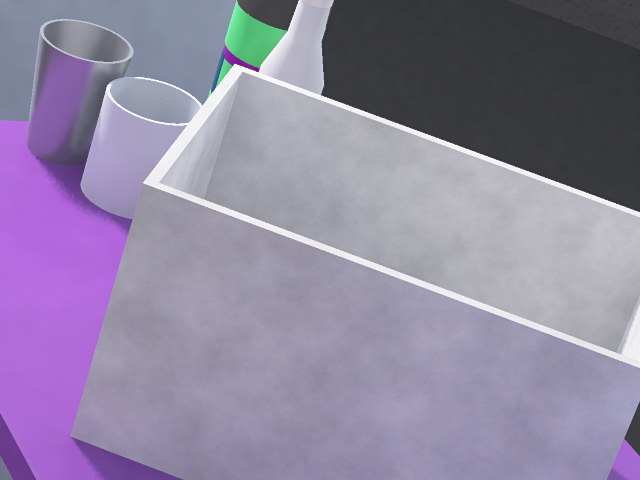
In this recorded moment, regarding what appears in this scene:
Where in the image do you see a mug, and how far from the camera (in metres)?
[133, 139], 1.992 metres

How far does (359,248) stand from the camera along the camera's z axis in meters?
1.86

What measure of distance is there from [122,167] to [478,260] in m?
0.35

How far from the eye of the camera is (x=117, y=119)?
1993 millimetres

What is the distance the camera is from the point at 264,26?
2102 mm

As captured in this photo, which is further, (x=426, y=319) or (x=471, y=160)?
(x=471, y=160)

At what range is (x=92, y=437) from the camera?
1.69 m

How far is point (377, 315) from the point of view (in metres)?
1.60

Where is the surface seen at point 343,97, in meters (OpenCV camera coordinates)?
(0.046, -0.281, 4.459)

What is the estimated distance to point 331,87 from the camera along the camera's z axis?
4.49 m

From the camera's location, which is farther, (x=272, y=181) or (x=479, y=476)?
(x=272, y=181)

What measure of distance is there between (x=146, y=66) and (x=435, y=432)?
1.04 meters

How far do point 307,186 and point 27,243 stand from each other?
0.26 metres

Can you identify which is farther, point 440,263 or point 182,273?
point 440,263

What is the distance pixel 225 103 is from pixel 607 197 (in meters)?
2.69

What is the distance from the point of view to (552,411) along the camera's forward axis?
160.0 cm

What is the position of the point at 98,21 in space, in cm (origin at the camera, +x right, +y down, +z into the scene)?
(-24.5, -24.2, 250.7)

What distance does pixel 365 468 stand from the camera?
1652 millimetres
